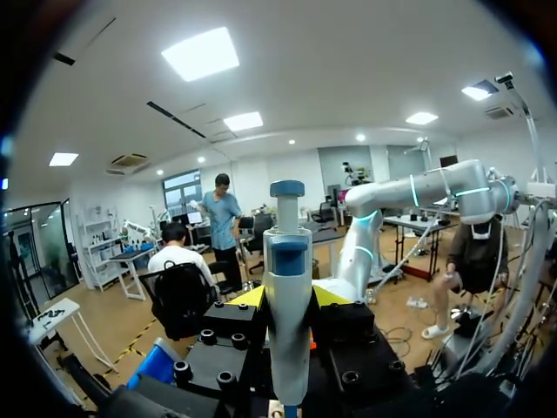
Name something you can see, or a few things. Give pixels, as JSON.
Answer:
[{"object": "pipette", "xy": [287, 295]}]

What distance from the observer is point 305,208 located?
4207mm

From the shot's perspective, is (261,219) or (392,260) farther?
(261,219)

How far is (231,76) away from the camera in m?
1.505

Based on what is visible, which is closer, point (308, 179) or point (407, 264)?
point (407, 264)

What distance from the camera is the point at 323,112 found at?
2.936m

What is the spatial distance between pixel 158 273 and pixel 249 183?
443.1 cm

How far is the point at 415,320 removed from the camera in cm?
123.6

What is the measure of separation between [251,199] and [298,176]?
5.021ft

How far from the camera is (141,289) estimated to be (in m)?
2.108

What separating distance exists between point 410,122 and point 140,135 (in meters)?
5.442

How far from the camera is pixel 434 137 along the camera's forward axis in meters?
3.822

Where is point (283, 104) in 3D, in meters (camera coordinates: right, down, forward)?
(-0.062, -1.741, 2.476)

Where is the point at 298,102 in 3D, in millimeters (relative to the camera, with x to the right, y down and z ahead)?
(180, -1779, 2450)

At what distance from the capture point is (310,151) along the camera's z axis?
519.3 cm

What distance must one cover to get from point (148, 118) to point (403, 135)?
5751 millimetres

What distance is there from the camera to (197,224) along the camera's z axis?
5.234 m

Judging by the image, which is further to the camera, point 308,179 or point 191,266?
point 308,179
